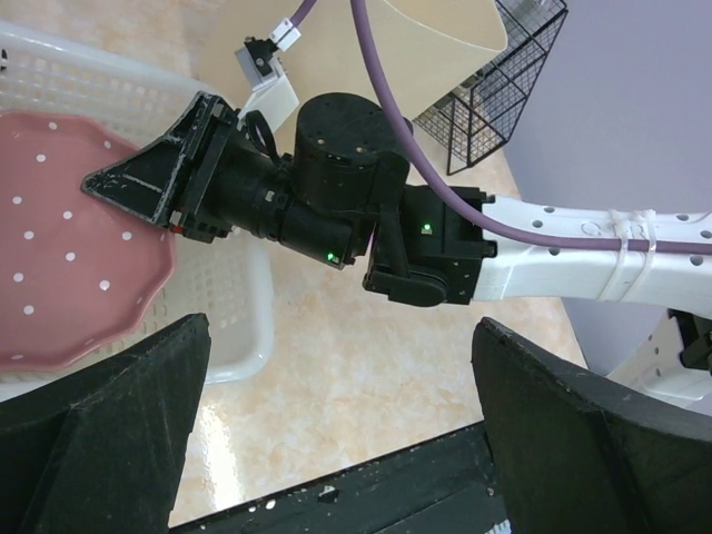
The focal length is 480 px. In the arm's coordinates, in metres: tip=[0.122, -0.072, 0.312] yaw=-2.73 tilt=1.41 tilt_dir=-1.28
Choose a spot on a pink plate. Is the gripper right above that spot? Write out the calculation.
Pink plate: pixel (11, 273)
Going straight down, the gripper lands at: (111, 447)
Error right in the picture ~ -0.101 m
Error up in the picture ~ 0.107 m
Picture right, in the arm's axes = (cos(yaw), sin(yaw)) = (cos(-2.73), sin(-2.73)) = (-0.916, -0.400)
Picture up, in the arm's axes = (-sin(yaw), cos(yaw)) = (0.400, -0.916)
Move = error right * picture right + error up * picture up = -0.101 * (-0.916, -0.400) + 0.107 * (0.400, -0.916) = (0.135, -0.058) m
Target = tip + move = (0.122, -0.072) + (0.135, -0.058) = (0.257, -0.130) m
Length of the move = sqrt(0.135**2 + (-0.058)**2) = 0.147 m
Lined up (within 0.02 m)? 0.147 >= 0.02, so no
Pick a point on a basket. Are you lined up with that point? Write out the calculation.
Basket: pixel (11, 67)
Going straight down, the gripper lands at: (111, 447)
Error right in the picture ~ -0.143 m
Error up in the picture ~ 0.243 m
Picture right, in the arm's axes = (cos(yaw), sin(yaw)) = (cos(-2.73), sin(-2.73)) = (-0.916, -0.400)
Picture up, in the arm's axes = (-sin(yaw), cos(yaw)) = (0.400, -0.916)
Move = error right * picture right + error up * picture up = -0.143 * (-0.916, -0.400) + 0.243 * (0.400, -0.916) = (0.228, -0.165) m
Target = tip + move = (0.122, -0.072) + (0.228, -0.165) = (0.350, -0.237) m
Length of the move = sqrt(0.228**2 + (-0.165)**2) = 0.281 m
Lined up (within 0.02 m)? 0.281 >= 0.02, so no
